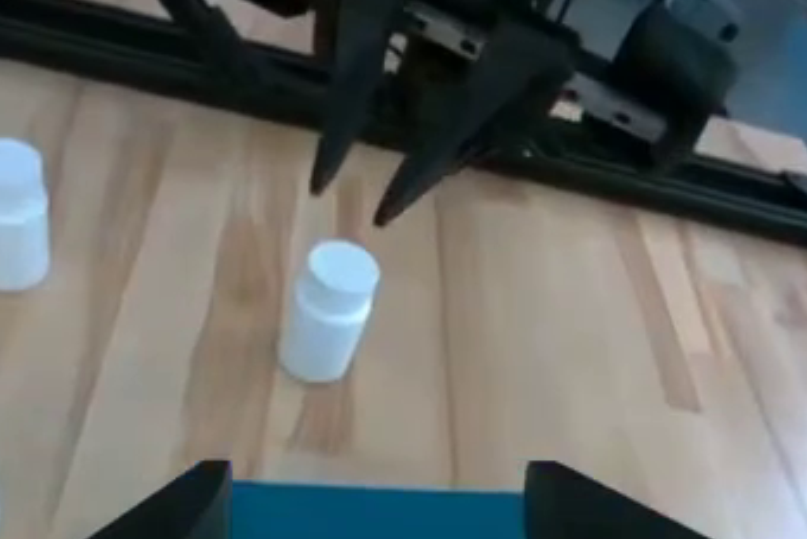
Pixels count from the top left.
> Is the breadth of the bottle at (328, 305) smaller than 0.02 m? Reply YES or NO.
NO
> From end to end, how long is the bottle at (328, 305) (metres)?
Estimated 0.076 m.
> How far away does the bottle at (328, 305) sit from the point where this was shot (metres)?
I'd say 0.375 m.
